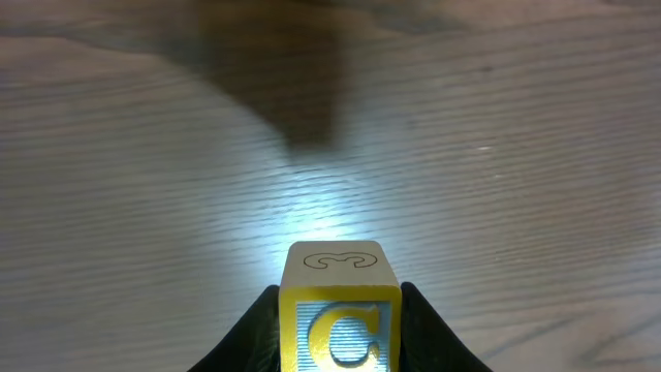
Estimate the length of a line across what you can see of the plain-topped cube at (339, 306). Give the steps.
Real size ≈ 2.8 cm
Opposite edges: (279, 306), (400, 306)
Apparent size = 400 - 279 = 121 px
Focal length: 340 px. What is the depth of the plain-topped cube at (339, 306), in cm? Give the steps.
Depth = focal length · real size / apparent size = 340 · 2.8 / 121 = 7.9 cm
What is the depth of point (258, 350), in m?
0.069
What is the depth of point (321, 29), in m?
0.127
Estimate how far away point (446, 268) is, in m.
0.183
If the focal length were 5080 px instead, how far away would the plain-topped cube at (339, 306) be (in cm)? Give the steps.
Depth = focal length · real size / apparent size = 5080 · 2.8 / 121 = 117.6 cm
